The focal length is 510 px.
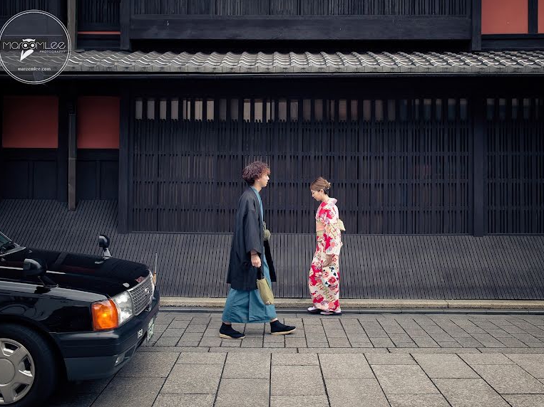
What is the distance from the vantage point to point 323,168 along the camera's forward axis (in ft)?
28.8

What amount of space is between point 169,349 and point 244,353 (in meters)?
0.88

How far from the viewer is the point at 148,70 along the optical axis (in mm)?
7736

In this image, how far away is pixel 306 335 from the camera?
20.6 feet

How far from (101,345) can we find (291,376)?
5.91ft

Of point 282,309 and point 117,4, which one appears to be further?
point 117,4

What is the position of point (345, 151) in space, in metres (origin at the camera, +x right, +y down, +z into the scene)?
(1.28, -0.90, 8.73)

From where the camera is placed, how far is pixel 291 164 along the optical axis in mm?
8784

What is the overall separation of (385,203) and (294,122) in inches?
83.3

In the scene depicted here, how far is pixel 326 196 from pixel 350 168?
1.56 metres

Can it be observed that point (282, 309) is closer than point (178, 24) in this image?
Yes

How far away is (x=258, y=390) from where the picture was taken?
4.49 m

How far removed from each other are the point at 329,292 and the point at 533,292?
3.48 meters

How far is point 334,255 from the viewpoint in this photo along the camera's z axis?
23.8ft

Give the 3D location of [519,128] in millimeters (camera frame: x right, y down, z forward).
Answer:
(4297, -1306, 8613)

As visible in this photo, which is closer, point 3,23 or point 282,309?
point 282,309

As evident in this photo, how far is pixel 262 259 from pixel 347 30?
16.2 feet

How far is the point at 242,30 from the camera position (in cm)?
902

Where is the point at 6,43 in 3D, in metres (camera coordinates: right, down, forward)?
(-4.65, -2.81, 8.99)

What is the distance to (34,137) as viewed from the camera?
31.3 feet

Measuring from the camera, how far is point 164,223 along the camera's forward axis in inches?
349
